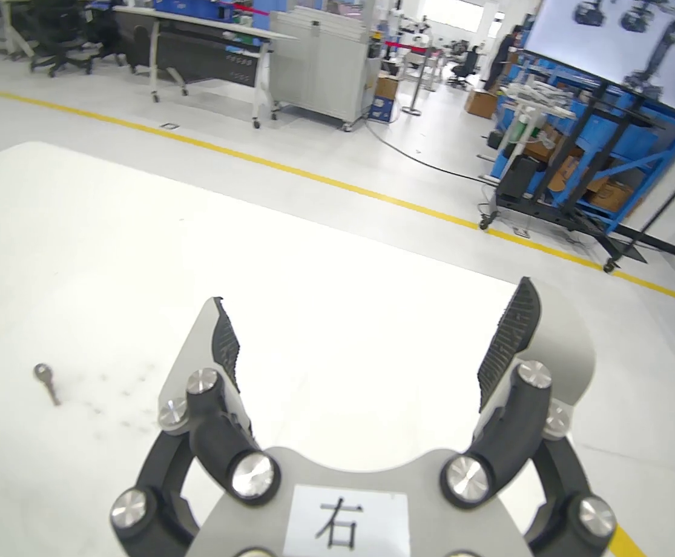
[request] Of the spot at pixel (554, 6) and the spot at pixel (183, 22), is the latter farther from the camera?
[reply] yes
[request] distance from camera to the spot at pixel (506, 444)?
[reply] approx. 0.2 ft
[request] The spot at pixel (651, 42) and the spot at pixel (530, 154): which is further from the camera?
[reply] the spot at pixel (530, 154)
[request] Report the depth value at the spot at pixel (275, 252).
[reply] approx. 1.4 ft
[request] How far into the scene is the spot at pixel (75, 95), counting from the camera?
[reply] approx. 9.1 ft
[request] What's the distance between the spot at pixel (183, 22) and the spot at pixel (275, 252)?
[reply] approx. 11.8 ft
